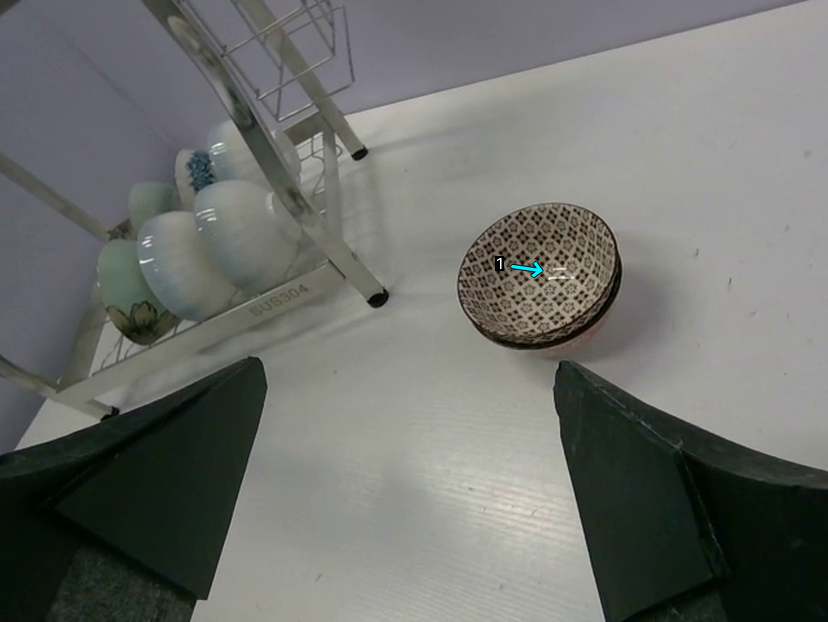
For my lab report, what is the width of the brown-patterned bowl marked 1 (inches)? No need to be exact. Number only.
5

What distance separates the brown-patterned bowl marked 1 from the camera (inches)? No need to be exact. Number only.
16

